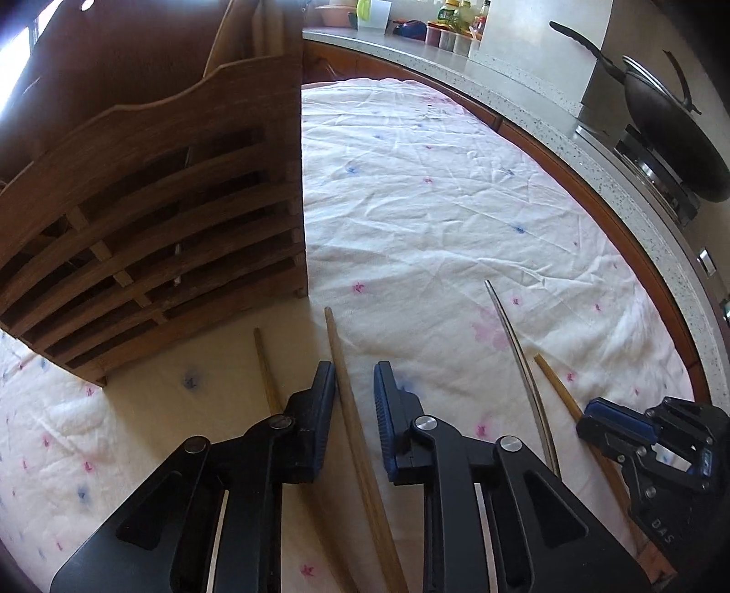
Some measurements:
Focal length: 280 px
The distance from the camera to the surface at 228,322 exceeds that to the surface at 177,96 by 8.9 centimetres.
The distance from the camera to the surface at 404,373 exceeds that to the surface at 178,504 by 8.4 centimetres.
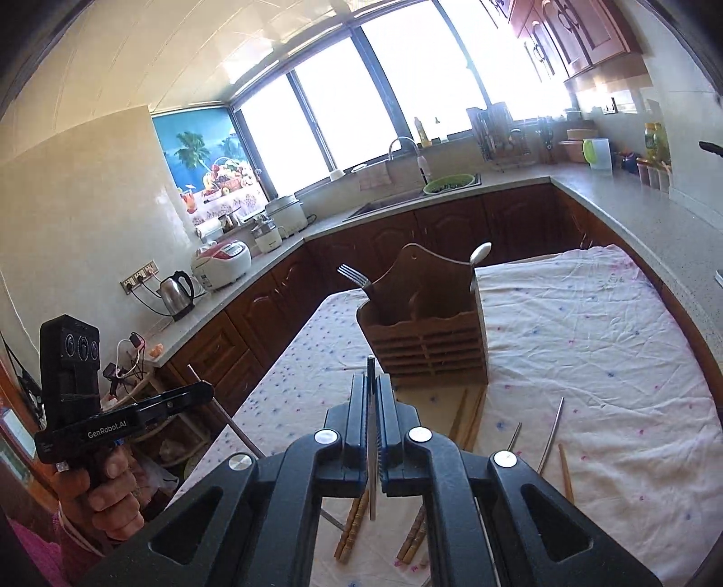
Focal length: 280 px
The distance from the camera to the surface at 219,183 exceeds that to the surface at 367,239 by 33.7 centimetres.
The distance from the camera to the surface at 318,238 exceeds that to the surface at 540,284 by 115.4 centimetres.
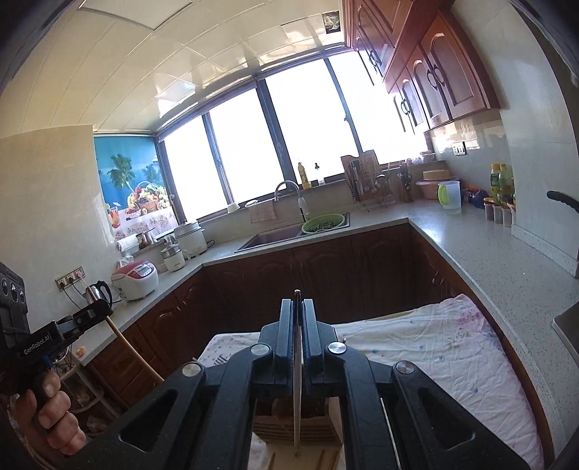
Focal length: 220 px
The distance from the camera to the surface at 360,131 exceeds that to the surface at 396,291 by 37.6 centimetres.
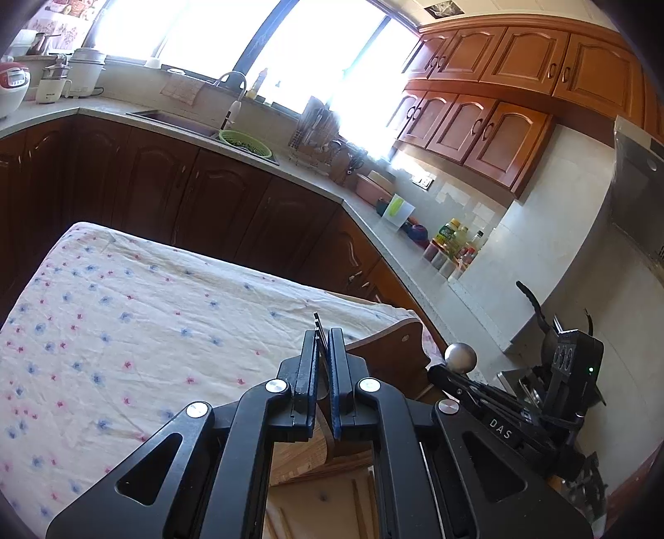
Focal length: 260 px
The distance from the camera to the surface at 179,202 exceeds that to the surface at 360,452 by 87.7 centimetres.
